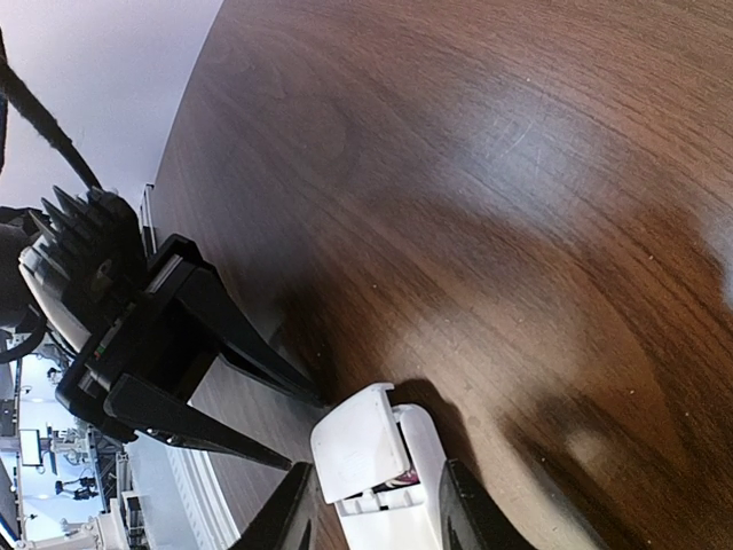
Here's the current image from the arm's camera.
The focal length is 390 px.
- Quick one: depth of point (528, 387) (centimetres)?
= 10.4
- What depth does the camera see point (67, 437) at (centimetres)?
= 226.6
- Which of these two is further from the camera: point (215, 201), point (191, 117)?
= point (191, 117)
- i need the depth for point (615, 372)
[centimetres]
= 8.6
